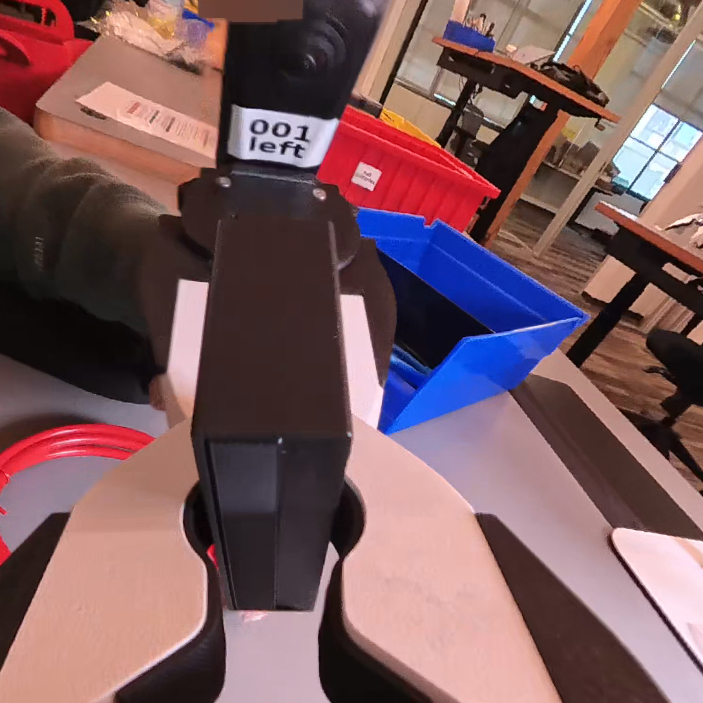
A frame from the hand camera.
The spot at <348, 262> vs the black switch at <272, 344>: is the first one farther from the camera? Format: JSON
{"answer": true}
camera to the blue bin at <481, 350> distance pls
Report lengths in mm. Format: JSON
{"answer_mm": 413}
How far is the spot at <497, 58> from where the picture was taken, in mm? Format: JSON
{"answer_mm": 3335}
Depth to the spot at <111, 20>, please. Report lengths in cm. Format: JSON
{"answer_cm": 135.2}
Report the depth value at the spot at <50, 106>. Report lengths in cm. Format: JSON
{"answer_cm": 67.4}
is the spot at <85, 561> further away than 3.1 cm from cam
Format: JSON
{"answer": true}
